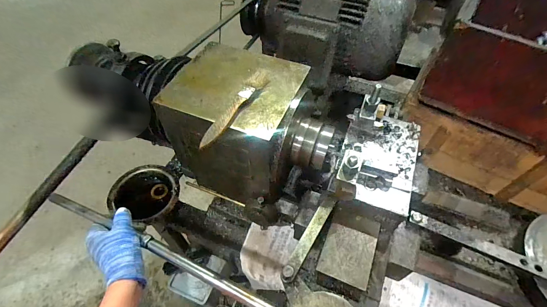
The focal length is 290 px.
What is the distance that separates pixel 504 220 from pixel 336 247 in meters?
0.290

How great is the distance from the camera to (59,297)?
1242 mm

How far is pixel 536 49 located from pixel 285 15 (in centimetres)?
40.8

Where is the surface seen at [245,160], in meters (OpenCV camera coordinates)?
(-0.039, 0.010, 0.399)

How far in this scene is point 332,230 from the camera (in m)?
0.418

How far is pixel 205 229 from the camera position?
0.613 meters

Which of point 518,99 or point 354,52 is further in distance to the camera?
point 354,52

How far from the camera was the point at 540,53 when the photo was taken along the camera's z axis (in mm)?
406

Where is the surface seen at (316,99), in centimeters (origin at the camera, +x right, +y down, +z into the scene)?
(10.2, -12.9, 67.3)

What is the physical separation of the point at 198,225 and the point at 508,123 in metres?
0.616

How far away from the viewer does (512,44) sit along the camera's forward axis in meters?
0.415

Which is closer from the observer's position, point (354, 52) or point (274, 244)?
point (274, 244)

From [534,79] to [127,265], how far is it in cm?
65.2

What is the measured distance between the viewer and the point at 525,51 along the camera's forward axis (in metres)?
0.412

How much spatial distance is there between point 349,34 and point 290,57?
129 millimetres

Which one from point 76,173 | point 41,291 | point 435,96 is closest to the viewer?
point 435,96

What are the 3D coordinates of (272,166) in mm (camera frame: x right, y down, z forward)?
(-2, 18, 384)

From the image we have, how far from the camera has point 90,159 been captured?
58.31 inches

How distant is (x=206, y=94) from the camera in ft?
1.283

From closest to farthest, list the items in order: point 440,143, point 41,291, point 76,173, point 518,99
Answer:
point 518,99, point 440,143, point 41,291, point 76,173

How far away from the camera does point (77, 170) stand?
1415 mm

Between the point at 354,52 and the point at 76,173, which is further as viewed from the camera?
the point at 76,173

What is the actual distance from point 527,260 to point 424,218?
5.37 inches
